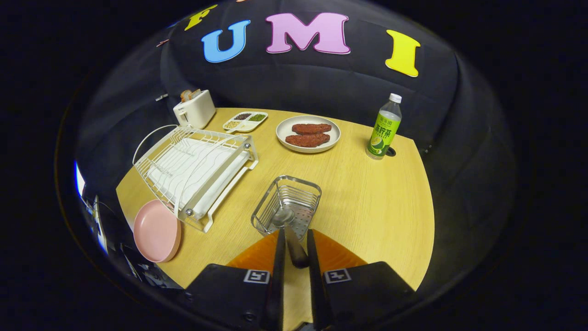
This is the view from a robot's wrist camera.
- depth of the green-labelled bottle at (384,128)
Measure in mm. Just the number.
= 327
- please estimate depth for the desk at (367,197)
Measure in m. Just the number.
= 0.314
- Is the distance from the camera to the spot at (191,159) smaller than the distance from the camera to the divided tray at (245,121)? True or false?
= true
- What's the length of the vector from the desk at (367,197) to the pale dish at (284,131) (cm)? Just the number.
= 34.2
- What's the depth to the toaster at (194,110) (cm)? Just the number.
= 45.3
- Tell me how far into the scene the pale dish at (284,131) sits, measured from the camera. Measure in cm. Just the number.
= 48.0
